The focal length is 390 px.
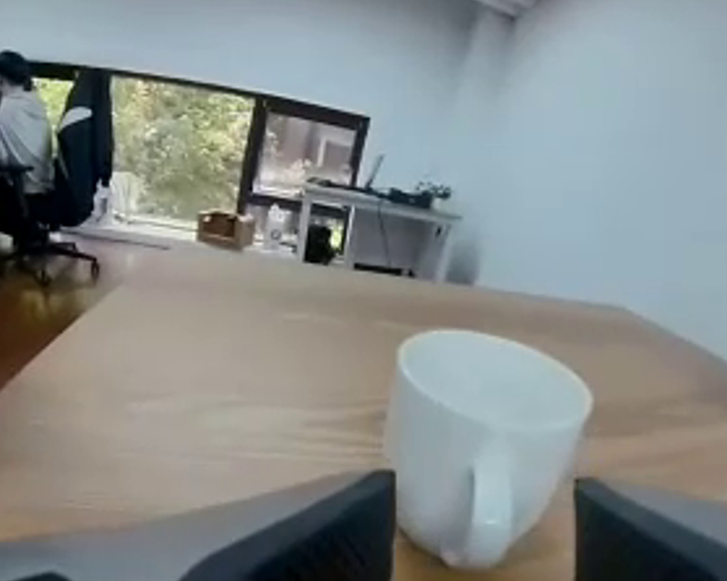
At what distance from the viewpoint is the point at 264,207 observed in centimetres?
346.2

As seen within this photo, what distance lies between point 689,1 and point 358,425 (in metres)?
1.863

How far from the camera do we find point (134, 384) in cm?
25.3

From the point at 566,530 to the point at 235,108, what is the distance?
3.631 m

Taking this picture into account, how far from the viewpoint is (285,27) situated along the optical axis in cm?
294.9

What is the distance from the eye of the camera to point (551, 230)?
1.851 meters

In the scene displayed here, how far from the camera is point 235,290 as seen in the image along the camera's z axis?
460 millimetres

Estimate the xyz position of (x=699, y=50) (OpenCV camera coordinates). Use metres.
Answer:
(1.146, -0.900, 0.944)

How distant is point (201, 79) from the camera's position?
3.101 metres

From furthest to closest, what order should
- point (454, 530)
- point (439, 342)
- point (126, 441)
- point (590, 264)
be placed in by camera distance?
point (590, 264) > point (126, 441) > point (439, 342) > point (454, 530)

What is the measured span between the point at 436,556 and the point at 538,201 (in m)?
2.139

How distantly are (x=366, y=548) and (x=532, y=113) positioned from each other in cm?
253.4

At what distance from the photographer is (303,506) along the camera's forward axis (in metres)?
0.087

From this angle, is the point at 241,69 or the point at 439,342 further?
the point at 241,69

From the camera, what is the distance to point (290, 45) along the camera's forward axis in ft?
9.867

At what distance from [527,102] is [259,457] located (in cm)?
260.5

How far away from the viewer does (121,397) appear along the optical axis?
23.7 cm

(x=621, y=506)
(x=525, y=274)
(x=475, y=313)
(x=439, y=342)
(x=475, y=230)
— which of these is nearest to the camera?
(x=621, y=506)

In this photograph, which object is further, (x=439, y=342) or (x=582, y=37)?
(x=582, y=37)

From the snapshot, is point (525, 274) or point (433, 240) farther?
point (433, 240)

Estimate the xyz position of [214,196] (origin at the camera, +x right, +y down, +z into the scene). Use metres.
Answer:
(-1.303, -0.795, 3.458)

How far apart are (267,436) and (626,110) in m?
1.817

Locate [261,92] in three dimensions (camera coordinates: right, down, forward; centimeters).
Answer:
(-89.3, -160.2, 315.0)
